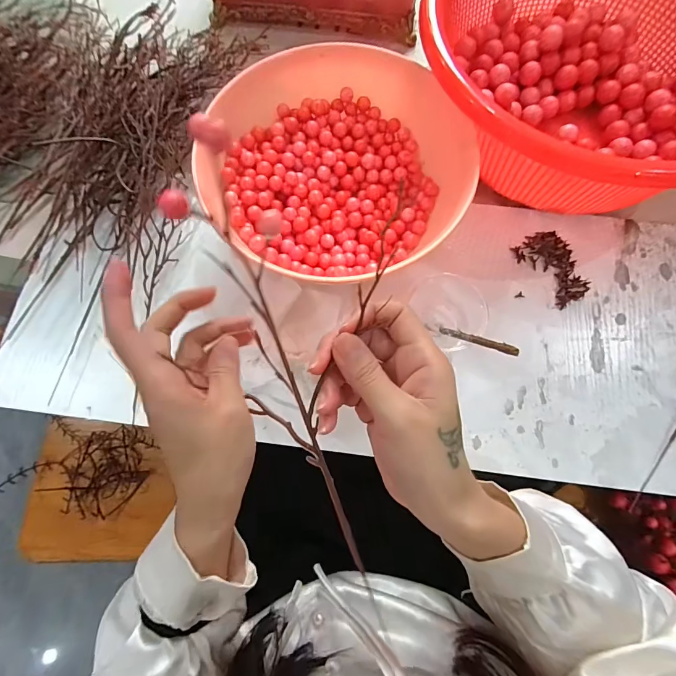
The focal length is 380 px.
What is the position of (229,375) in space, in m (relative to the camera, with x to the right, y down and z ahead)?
(-0.068, 0.024, 0.237)

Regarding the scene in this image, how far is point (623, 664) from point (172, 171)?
52.5 cm

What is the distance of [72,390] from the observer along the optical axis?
1.167 ft

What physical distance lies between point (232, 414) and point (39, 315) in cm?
29.9

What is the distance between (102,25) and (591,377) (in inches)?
26.96

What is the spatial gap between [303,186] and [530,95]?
29.1cm

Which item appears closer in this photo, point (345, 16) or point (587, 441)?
point (587, 441)

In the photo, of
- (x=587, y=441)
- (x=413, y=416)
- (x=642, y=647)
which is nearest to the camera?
(x=413, y=416)

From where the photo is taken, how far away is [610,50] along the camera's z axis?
1.344ft

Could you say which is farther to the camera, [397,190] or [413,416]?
[397,190]

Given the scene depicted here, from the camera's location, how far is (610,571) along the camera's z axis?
0.225 metres

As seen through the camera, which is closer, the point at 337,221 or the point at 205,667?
the point at 205,667

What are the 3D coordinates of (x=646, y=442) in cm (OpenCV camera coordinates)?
(27.6, 9.3, 33.6)

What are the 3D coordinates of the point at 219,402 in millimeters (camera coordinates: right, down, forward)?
(-67, 36, 211)

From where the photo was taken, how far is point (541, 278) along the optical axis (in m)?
0.382

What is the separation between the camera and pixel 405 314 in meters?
0.215

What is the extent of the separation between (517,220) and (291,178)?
9.51 inches

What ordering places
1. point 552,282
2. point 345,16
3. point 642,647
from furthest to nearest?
point 345,16, point 552,282, point 642,647

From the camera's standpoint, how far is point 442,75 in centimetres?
32.0

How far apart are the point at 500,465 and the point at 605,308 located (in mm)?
191

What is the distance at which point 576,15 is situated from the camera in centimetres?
41.7

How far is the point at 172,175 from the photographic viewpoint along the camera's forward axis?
0.389 meters

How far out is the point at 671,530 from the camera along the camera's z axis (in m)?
0.500
